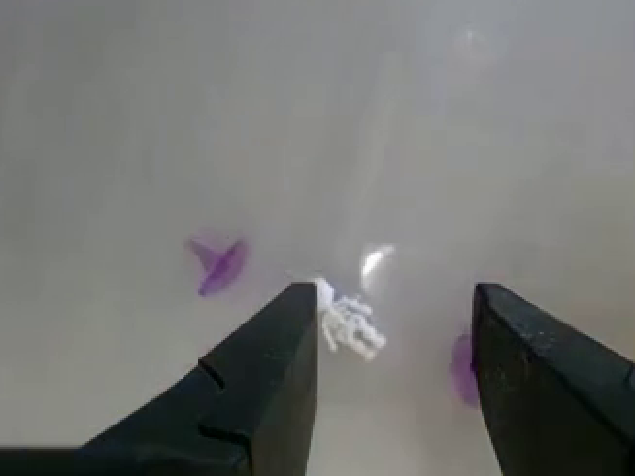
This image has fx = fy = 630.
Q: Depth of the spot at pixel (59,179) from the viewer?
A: Around 250mm.
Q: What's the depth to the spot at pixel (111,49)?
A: 252mm, roughly.
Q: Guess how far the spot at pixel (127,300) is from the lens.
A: Its depth is about 240mm.
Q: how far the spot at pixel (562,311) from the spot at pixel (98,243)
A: Looks like 171mm.
